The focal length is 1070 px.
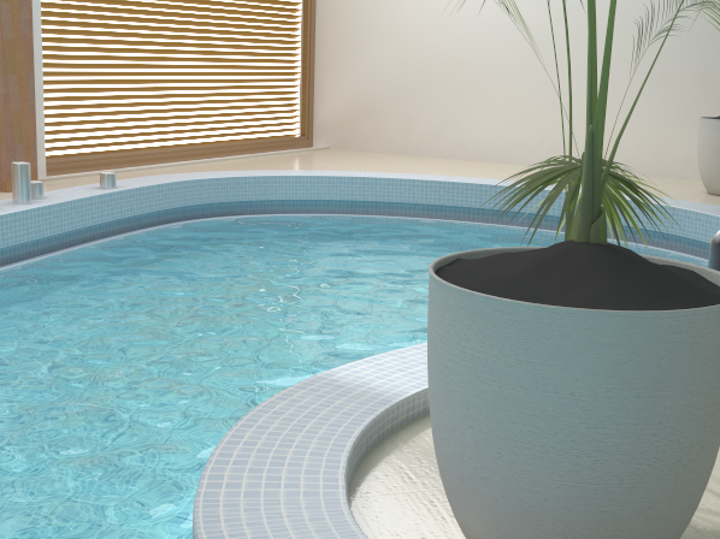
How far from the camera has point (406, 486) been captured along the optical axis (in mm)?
2742

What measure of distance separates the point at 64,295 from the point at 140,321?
0.73 m

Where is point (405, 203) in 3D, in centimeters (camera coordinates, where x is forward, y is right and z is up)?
(901, 38, 55)

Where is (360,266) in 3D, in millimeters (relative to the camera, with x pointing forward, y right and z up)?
(6871, 4, 19)

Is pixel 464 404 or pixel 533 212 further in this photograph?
pixel 533 212

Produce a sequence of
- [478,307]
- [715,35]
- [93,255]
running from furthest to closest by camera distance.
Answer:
[715,35] > [93,255] > [478,307]

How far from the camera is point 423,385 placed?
3324 mm

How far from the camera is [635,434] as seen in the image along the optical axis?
2.00 metres

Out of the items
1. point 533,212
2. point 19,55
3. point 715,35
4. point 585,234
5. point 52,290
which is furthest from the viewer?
point 715,35

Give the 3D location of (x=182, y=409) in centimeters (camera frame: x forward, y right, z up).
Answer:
(405, -67, -53)

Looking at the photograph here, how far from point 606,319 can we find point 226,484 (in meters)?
1.05

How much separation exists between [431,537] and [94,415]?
189 centimetres

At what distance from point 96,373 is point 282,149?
7.51m

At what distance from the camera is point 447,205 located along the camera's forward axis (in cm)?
884

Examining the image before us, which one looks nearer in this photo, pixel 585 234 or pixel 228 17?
pixel 585 234

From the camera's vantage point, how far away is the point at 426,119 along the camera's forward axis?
37.8 ft

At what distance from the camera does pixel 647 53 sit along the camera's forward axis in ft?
33.6

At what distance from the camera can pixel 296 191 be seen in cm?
886

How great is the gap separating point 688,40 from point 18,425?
8041 millimetres

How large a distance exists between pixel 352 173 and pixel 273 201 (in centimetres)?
71

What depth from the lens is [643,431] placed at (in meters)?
2.00

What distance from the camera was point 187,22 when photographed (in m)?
10.5

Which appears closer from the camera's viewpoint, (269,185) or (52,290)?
(52,290)
